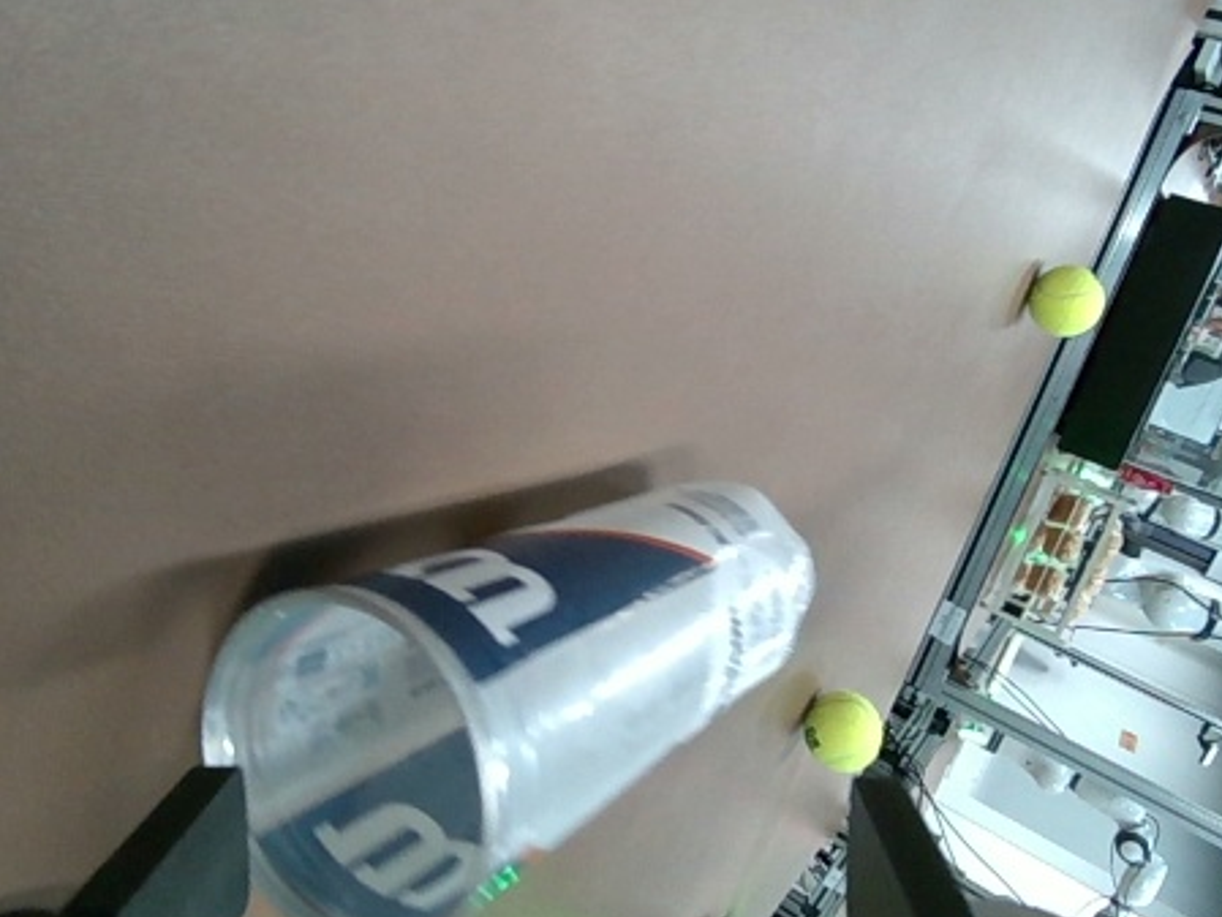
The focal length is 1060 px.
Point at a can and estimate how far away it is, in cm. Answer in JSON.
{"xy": [529, 689], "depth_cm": 22.1}
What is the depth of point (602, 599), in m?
0.26
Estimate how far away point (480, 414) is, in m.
0.28
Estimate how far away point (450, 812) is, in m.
0.21
